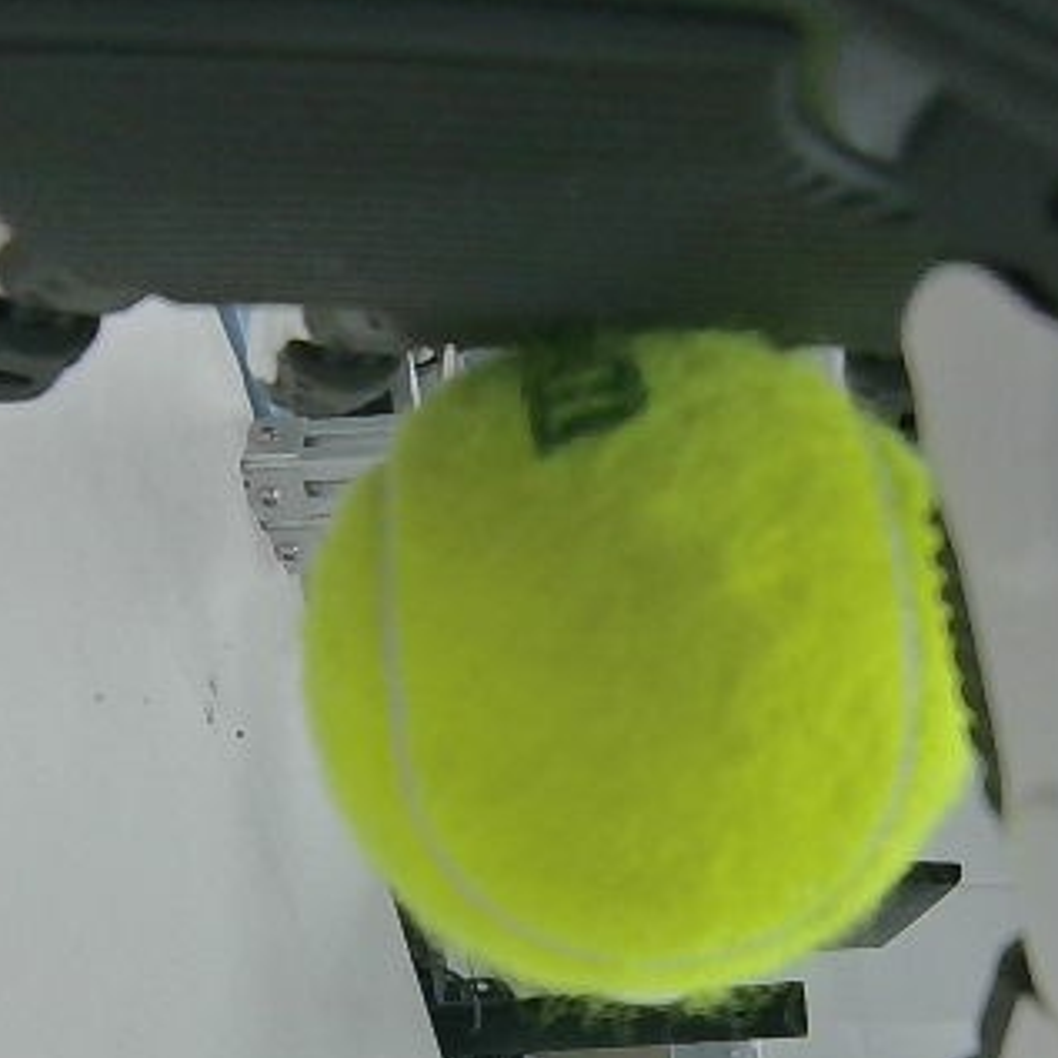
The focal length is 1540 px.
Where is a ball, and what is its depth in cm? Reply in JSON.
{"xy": [639, 672], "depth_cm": 11.1}
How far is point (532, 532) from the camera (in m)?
0.11
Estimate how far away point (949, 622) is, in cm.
9.0
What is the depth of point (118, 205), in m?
0.09
